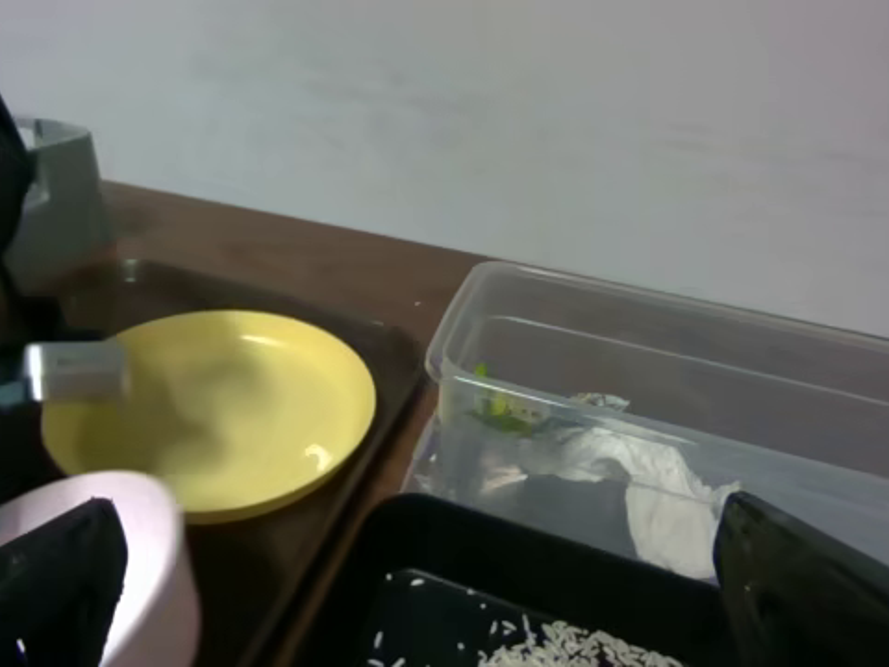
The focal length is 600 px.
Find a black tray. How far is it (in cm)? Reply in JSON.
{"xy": [497, 573], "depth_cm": 27.1}
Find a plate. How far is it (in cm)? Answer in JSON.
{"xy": [237, 419], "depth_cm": 36.0}
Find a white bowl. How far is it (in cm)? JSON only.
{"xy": [156, 619], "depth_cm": 20.0}
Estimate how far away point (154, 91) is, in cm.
63.5
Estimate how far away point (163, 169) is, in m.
0.677
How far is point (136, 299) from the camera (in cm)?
47.4
